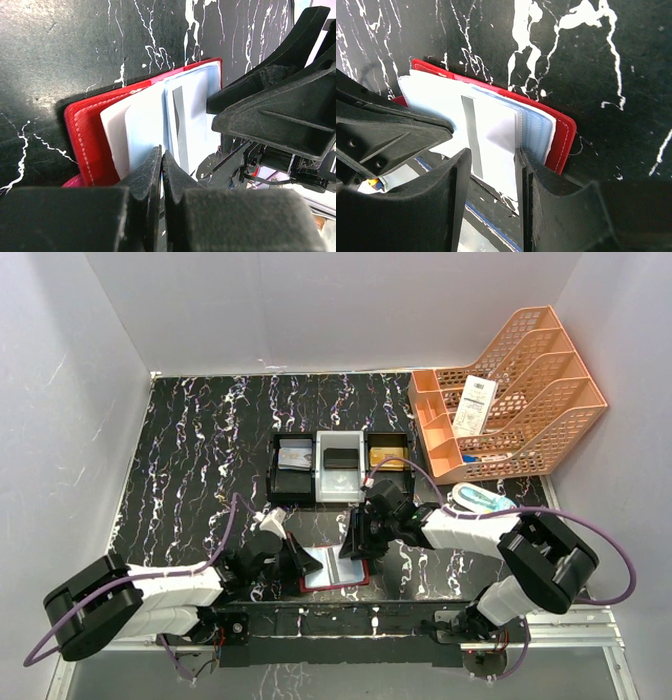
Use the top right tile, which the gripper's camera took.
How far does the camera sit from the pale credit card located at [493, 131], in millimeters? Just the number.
155
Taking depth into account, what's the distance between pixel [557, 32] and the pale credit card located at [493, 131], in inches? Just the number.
3.2
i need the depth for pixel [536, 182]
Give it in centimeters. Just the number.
8.1
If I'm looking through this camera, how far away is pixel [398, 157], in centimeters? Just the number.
19.4
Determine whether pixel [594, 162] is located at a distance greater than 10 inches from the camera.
nope
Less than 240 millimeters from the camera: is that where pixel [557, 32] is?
yep
